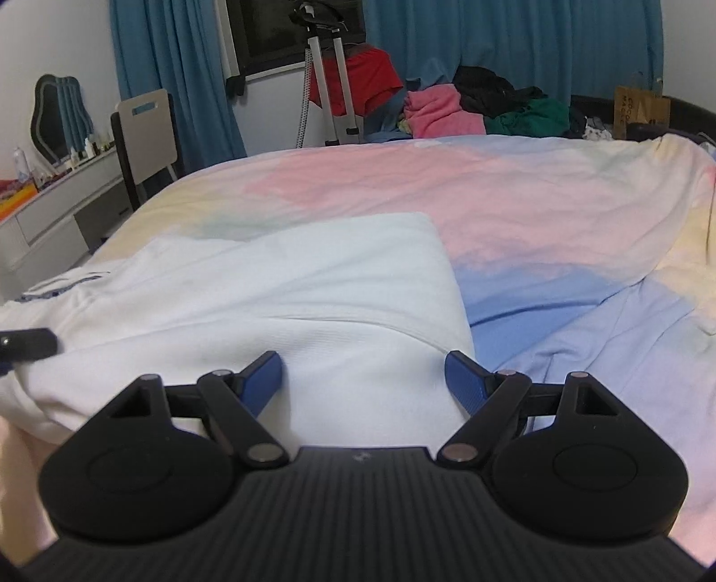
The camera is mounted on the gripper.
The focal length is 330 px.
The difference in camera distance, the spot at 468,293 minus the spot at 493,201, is -9.8 centimeters.
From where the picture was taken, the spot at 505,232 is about 30.3 centimeters away.
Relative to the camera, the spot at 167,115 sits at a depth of 120.2 centimeters.
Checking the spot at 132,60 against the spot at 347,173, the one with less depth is the spot at 347,173.
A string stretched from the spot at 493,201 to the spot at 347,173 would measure 22.3 centimeters.
